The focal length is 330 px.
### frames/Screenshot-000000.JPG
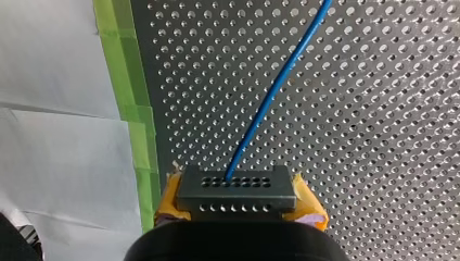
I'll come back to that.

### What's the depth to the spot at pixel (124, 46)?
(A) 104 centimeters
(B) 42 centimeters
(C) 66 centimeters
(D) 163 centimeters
(B)

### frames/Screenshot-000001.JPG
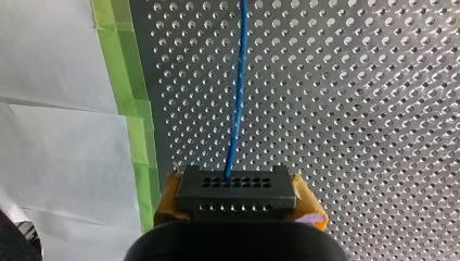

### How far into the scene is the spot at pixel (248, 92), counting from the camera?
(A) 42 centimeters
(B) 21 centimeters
(A)

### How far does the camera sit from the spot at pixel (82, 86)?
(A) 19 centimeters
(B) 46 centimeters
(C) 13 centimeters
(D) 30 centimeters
(B)

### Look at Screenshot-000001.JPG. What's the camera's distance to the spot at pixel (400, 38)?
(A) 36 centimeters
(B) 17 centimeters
(A)

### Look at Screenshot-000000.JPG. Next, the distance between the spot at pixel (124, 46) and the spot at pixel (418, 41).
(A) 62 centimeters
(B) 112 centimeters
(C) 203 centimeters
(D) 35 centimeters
(D)

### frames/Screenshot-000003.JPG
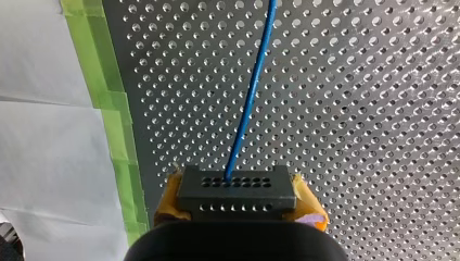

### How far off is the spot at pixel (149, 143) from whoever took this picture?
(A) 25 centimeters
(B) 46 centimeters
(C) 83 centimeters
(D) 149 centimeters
(B)

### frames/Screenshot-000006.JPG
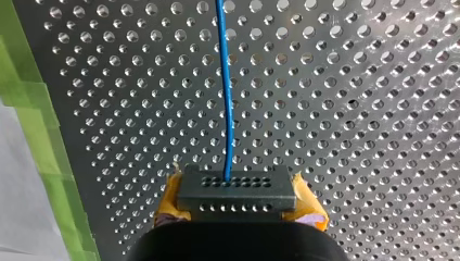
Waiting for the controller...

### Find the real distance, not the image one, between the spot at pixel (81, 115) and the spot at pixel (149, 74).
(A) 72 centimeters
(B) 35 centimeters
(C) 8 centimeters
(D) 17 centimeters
(C)

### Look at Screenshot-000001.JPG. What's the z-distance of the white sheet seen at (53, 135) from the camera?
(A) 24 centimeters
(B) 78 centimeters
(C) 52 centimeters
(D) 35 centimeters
(C)

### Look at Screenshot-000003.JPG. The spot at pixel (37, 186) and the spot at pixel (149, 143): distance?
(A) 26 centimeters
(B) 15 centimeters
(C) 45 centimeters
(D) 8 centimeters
(A)

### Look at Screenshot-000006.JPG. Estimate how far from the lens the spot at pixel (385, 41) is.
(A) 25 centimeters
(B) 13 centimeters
(A)

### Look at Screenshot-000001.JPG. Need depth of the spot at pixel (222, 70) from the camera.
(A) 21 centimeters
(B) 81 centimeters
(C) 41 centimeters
(C)

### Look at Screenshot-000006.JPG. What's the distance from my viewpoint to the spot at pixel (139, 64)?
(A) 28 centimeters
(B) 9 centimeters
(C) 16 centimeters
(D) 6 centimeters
(A)

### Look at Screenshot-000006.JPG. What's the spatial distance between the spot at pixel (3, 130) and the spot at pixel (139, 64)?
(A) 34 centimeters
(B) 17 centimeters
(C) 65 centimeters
(B)

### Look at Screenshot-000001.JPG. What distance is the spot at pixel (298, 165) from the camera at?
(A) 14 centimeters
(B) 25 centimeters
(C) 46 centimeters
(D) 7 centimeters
(C)

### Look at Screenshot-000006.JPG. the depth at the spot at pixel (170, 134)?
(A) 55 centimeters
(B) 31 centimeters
(B)

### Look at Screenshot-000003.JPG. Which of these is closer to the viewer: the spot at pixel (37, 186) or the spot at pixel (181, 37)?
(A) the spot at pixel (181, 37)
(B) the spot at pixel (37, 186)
(A)

